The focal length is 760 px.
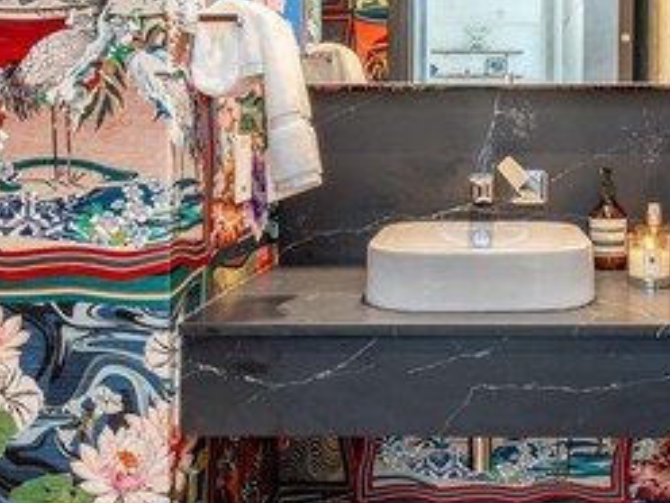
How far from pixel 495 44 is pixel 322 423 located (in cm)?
89

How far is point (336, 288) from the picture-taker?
4.79ft

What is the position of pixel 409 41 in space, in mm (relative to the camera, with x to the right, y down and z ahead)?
(171, -471, 1661)

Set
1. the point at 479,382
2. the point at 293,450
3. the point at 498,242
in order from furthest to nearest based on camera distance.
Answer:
the point at 293,450 > the point at 498,242 > the point at 479,382

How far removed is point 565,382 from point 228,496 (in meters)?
0.68

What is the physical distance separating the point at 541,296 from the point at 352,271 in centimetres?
52

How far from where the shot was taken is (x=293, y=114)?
1.23 metres

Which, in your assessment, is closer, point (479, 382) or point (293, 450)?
point (479, 382)

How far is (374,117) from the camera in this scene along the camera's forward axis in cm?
167

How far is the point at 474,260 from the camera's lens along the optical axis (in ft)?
3.89

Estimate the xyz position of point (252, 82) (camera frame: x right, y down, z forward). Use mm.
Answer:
(-128, -284, 1279)

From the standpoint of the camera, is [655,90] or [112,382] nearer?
[112,382]

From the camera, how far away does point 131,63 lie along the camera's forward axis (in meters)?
1.15

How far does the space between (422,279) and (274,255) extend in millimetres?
574

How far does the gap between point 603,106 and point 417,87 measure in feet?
1.35

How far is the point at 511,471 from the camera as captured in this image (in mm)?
1775

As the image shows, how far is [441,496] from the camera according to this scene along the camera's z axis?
182 cm

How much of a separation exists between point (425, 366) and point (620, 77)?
83cm

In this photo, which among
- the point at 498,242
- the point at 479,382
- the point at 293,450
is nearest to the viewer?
the point at 479,382

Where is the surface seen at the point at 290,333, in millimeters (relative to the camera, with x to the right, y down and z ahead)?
(-56, 117, 1191)

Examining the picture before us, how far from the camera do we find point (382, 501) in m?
1.84

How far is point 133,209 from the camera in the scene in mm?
1176
